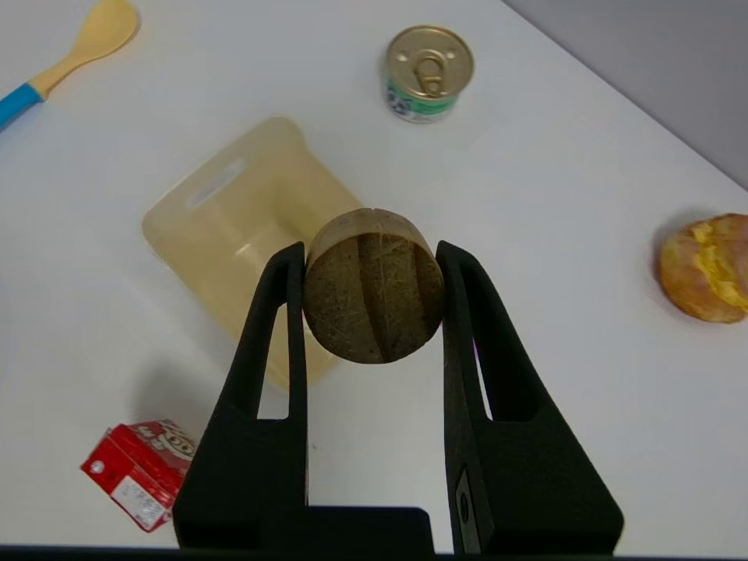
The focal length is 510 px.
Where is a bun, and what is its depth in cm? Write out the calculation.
Position in the image: (729, 267)
Endpoints: (715, 217), (741, 320)
Apparent size = √((741 − 715)² + (320 − 217)²) = 106 px
Real size ≈ 7.4 cm
Distance from the camera = focal length × real size ÷ apparent size = 510 × 7.4 ÷ 106 = 35.6 cm
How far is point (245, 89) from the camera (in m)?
0.407
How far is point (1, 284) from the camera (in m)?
0.358
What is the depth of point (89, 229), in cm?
37.1
